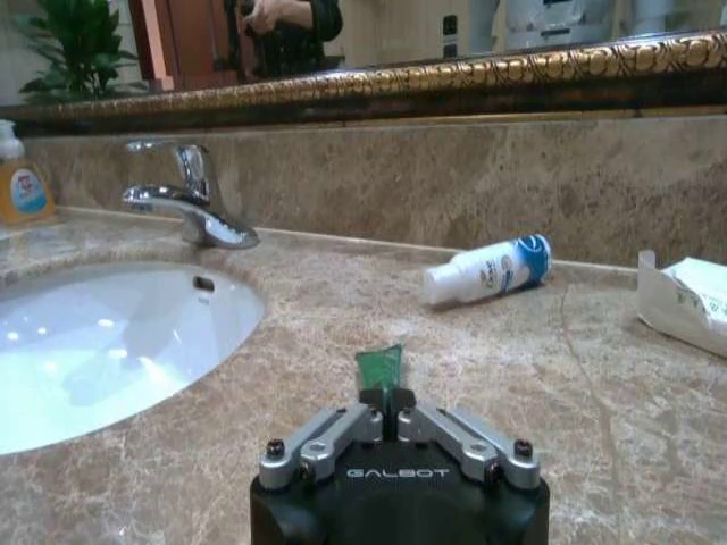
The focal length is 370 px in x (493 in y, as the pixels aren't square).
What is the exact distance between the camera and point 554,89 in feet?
1.320

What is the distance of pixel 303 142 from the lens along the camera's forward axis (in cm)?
56.2

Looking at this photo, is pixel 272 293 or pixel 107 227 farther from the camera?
pixel 107 227

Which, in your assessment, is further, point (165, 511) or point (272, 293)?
point (272, 293)

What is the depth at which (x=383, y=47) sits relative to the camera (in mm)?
2648

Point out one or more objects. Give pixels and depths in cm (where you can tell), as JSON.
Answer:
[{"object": "orange label", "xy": [21, 181], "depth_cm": 78.2}, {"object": "dark green tube", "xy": [379, 366]}, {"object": "flat white packet", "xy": [687, 295], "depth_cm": 28.2}, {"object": "chrome tap", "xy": [189, 202], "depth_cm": 53.2}]

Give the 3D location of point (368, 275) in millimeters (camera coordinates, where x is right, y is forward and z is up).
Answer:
(1, 447, 4)

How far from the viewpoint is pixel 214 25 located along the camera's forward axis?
6.652 feet

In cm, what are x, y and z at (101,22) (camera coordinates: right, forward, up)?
(-73.9, 101.7, 53.7)

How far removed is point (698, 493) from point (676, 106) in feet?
1.008

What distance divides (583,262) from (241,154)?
1.714 feet

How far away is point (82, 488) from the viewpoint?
21.3 centimetres

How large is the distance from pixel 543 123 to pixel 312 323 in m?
0.308

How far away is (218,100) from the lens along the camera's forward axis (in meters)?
0.610

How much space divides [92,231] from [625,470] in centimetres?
86.4

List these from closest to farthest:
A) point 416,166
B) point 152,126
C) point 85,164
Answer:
point 416,166, point 152,126, point 85,164

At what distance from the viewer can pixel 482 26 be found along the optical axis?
1.208 meters

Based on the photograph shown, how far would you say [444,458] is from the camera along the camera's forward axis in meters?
0.137
